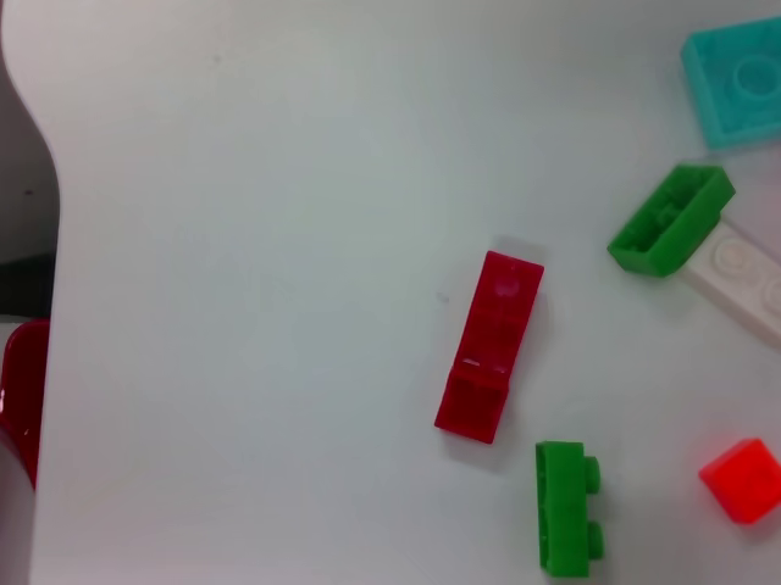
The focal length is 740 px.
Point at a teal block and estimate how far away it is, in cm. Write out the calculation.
Pixel: (738, 67)
Edge pixels: (728, 27), (750, 142)
Apparent span = sqrt((750 - 728)^2 + (142 - 27)^2) = 117 px
Physical span: about 3.3 cm
Distance = focal length * physical span / apparent span = 740 * 3.3 / 117 = 20.9 cm
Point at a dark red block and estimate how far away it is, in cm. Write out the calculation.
Pixel: (491, 345)
Edge pixels: (463, 437), (515, 258)
Apparent span = sqrt((515 - 463)^2 + (437 - 258)^2) = 186 px
Physical span: about 4.9 cm
Distance = focal length * physical span / apparent span = 740 * 4.9 / 186 = 19.5 cm
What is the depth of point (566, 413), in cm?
19.7
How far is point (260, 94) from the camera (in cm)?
22.1
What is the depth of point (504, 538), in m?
0.19
